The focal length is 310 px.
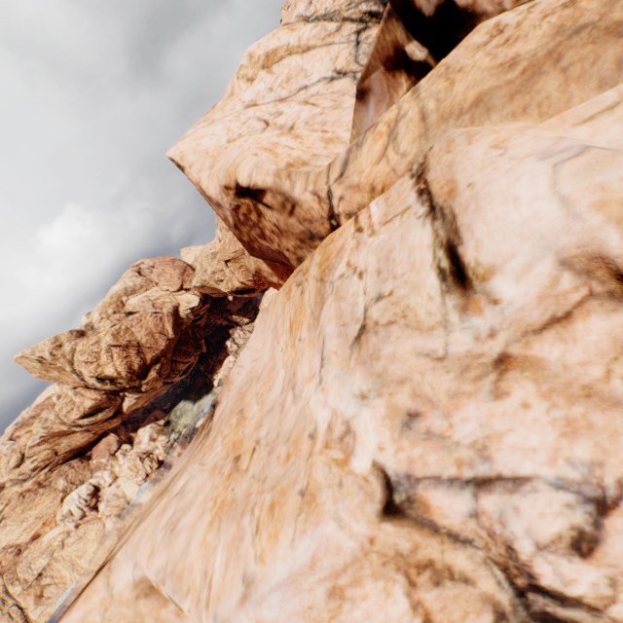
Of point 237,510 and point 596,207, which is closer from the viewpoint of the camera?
point 596,207

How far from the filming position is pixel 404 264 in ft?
17.3

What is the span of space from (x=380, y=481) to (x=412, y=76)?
29.1 ft

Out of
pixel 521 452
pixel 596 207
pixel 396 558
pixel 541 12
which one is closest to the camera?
pixel 596 207

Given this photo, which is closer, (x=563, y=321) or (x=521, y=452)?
(x=563, y=321)

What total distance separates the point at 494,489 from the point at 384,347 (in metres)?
2.40

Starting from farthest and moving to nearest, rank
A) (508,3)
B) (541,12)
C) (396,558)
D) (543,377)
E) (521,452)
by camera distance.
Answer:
(508,3)
(541,12)
(396,558)
(521,452)
(543,377)

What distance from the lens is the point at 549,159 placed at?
392 centimetres

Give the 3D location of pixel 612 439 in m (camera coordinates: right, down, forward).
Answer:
(3.44, 1.46, 3.56)

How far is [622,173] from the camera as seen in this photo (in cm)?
340

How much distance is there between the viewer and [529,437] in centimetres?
405

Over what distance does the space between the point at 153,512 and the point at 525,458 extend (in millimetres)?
8353

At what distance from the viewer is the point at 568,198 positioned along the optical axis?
3.65 meters

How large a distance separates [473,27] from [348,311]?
21.4 ft

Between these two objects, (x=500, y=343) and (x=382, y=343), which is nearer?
(x=500, y=343)

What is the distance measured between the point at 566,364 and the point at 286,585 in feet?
16.6

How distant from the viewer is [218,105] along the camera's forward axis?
1772cm

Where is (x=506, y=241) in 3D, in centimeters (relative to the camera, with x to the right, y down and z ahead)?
(253, -90, 404)

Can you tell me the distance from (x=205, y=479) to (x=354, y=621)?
13.8 feet

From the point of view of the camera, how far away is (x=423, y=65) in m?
7.30

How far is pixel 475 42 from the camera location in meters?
6.41

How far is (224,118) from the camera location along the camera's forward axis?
51.8 ft

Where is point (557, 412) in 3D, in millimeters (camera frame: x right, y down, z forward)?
(3016, 1236, 3822)
